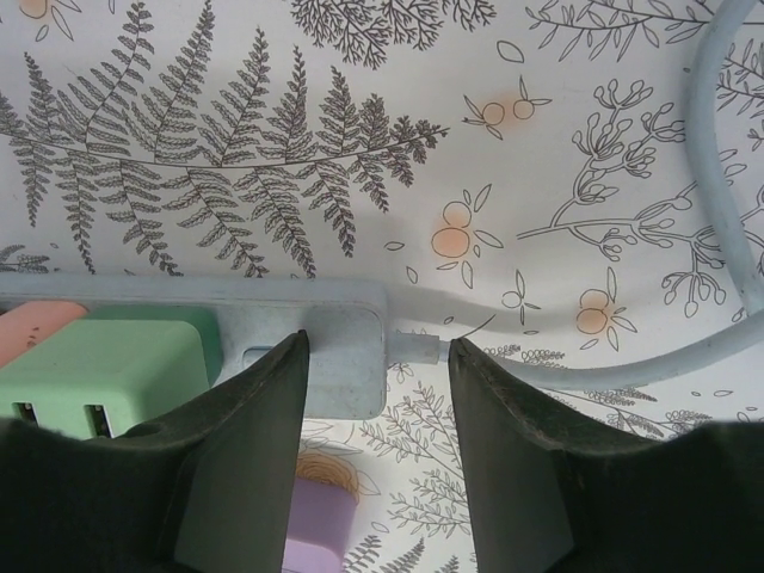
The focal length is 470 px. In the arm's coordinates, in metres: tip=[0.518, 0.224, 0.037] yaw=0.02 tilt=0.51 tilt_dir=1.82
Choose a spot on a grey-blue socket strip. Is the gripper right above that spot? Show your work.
Grey-blue socket strip: at (346, 346)
Spot straight below the gripper: (379, 341)
Error right in the image ≈ -0.011 m
Error up in the image ≈ -0.003 m
Image right, in the arm's axes = (cos(yaw), sin(yaw)) = (cos(0.02), sin(0.02)) = (1.000, 0.020)
Image up, in the arm's axes = (-sin(yaw), cos(yaw)) = (-0.020, 1.000)
Move = error right × image right + error up × image up = -0.011 × (1.000, 0.020) + (-0.003) × (-0.020, 1.000) = (-0.011, -0.003) m
Target = tip + move = (0.518, 0.224) + (-0.011, -0.003) = (0.507, 0.221) m
Distance to move = √((-0.011)² + (-0.003)²) = 0.011 m
Lined up (within 0.02 m)? 0.011 < 0.02, so yes
